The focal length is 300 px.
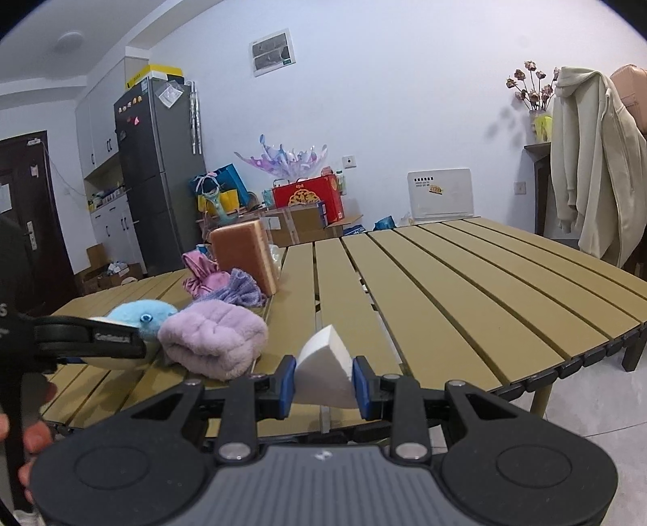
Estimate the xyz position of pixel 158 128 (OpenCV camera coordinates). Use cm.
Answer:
(-123.6, -118.9, 171.5)

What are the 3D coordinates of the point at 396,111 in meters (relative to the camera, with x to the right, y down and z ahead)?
(0.473, -1.192, 1.709)

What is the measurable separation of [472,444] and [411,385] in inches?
1.34

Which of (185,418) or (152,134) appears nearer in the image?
(185,418)

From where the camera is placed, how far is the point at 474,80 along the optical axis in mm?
1436

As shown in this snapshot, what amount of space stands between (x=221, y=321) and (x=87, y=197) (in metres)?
3.587

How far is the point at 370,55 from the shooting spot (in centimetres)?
156.8

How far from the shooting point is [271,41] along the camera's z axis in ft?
5.474

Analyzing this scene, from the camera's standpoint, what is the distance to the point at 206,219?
2014 mm

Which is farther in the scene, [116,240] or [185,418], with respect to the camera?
[116,240]

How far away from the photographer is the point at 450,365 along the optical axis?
19.0cm

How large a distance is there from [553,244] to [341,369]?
0.447m

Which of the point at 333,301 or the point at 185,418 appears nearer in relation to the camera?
the point at 185,418

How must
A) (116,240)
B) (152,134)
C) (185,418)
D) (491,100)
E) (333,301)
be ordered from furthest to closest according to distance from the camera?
(116,240) → (152,134) → (491,100) → (333,301) → (185,418)

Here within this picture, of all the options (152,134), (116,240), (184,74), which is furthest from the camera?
(116,240)

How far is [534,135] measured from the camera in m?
1.416

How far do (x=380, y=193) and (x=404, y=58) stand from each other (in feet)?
3.315

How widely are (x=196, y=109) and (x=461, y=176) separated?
2177 millimetres

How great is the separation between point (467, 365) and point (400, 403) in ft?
0.450

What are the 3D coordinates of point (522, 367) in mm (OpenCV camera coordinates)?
(134, 54, 166)

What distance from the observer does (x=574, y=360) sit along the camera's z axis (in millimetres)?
153

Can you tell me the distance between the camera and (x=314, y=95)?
1801 millimetres

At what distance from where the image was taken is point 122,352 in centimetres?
15.9
